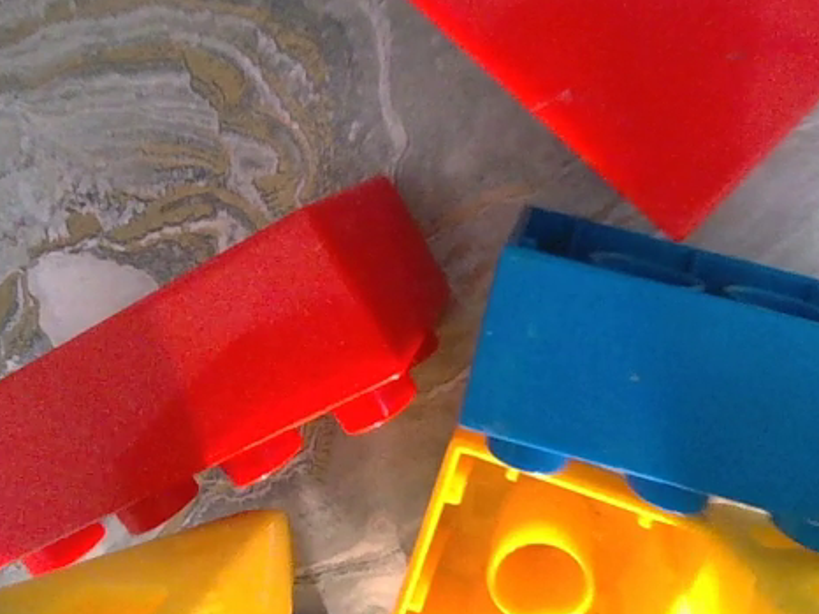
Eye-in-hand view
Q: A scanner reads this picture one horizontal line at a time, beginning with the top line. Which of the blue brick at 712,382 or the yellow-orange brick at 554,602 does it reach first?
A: the blue brick
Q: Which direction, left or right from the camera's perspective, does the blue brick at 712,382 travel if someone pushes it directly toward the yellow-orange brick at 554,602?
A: left
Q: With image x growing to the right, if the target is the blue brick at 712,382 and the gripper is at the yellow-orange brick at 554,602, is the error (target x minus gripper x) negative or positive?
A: positive
